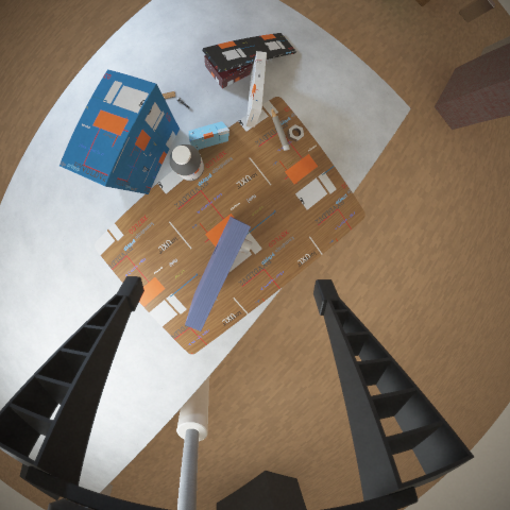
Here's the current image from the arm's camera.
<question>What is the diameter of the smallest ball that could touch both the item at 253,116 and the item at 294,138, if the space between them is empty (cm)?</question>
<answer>7.3</answer>
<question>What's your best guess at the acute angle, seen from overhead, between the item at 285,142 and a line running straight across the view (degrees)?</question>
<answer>71</answer>
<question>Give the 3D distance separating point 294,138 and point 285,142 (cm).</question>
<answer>2.4</answer>
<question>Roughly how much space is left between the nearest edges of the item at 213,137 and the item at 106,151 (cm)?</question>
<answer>2.0</answer>
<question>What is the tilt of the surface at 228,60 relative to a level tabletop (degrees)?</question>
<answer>20</answer>
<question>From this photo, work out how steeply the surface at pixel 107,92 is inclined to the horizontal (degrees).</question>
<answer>0</answer>
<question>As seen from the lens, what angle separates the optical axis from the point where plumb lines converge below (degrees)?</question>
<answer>12</answer>
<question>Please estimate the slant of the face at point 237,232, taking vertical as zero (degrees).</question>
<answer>90</answer>
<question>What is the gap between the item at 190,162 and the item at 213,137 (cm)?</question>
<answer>1.0</answer>
